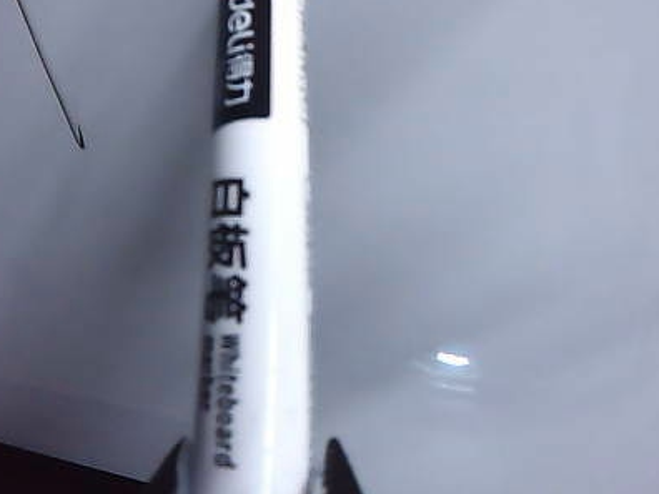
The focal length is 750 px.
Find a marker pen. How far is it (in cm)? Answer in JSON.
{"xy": [250, 451], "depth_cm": 9.0}
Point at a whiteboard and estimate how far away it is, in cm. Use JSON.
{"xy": [579, 19], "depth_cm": 14.7}
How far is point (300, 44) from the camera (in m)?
0.13
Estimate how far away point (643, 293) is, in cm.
19.0
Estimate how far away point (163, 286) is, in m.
0.26
